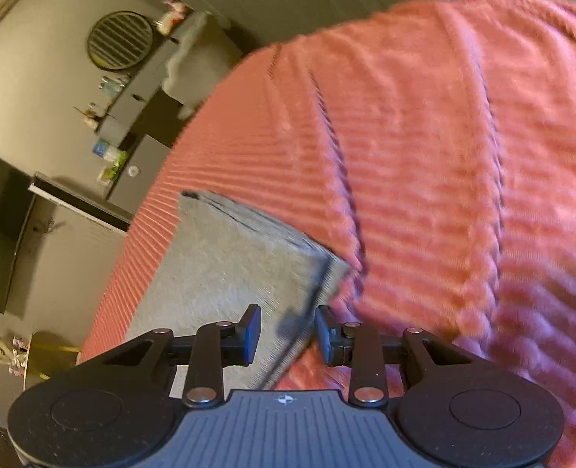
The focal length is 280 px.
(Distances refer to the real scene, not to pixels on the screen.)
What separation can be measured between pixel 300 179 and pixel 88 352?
0.665 m

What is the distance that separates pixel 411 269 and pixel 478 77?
0.142m

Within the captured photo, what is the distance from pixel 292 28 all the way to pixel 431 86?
4.560 feet

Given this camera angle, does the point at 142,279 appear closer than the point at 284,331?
No

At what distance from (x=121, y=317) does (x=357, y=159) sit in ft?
1.497

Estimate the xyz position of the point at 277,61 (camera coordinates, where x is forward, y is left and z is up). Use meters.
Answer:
(0.426, 0.019, 0.298)

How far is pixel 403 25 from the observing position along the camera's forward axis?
0.244 metres

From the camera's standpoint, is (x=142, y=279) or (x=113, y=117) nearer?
(x=142, y=279)

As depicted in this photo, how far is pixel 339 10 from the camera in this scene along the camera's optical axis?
913mm

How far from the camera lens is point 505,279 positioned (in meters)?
0.102

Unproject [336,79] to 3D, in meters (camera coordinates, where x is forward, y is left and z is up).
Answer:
(0.274, -0.052, 0.169)

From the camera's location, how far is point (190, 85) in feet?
4.150

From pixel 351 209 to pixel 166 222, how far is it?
1.139 feet

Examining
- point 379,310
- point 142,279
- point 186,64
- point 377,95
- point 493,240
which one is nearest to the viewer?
point 493,240

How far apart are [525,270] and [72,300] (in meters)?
2.396

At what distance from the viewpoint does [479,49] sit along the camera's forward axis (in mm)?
154

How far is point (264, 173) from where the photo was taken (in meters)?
0.286

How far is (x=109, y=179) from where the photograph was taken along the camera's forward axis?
1525mm

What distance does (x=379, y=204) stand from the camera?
0.176m

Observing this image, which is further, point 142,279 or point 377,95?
point 142,279

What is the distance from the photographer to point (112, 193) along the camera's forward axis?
133.7 centimetres

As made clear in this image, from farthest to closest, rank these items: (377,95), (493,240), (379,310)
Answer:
(377,95) → (379,310) → (493,240)

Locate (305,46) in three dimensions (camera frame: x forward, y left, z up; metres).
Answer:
(0.384, -0.027, 0.301)
